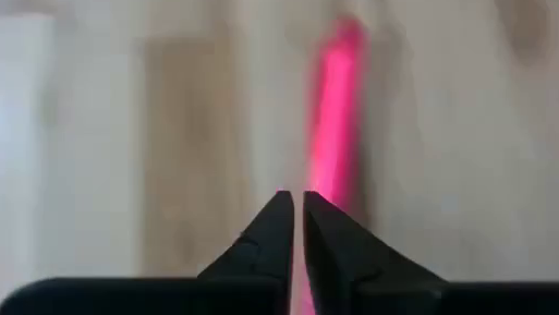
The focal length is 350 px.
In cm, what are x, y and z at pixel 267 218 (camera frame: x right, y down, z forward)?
(-0.3, 1.5, 8.5)

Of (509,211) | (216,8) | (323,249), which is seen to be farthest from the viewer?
(216,8)

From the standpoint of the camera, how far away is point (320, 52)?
137 millimetres

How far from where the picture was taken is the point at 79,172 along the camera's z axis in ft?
0.445

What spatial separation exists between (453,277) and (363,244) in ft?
0.222

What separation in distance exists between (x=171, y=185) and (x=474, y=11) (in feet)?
0.441

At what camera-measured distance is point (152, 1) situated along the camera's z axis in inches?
5.73

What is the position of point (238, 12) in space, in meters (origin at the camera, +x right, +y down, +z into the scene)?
(-0.017, -0.059, 0.142)

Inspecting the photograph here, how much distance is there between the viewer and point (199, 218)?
5.12 inches

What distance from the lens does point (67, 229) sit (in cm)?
13.2

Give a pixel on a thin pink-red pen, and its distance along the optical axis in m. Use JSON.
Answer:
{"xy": [330, 135], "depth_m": 0.131}

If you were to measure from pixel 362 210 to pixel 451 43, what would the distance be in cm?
7.3

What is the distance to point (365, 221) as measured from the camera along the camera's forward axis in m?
0.126

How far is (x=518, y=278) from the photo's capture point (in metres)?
0.119

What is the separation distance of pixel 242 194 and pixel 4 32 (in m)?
0.128

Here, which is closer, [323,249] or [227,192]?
[323,249]

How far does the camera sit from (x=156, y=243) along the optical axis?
0.130 meters

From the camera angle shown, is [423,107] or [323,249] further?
[423,107]
